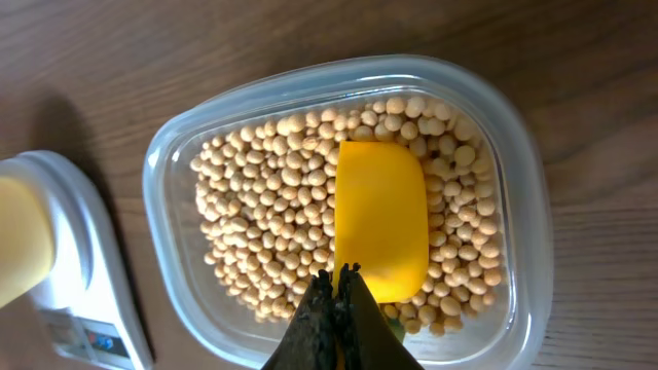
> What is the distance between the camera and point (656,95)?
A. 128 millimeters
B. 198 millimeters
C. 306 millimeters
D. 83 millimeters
A.
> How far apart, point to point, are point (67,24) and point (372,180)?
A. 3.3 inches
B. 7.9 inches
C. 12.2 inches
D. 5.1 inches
C.
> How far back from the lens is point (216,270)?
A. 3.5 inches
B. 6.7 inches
B.
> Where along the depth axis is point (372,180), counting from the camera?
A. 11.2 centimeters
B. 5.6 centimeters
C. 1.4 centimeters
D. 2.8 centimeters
A.
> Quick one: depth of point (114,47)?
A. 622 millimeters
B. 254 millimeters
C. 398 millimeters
B.
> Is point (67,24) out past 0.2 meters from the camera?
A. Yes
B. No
A.
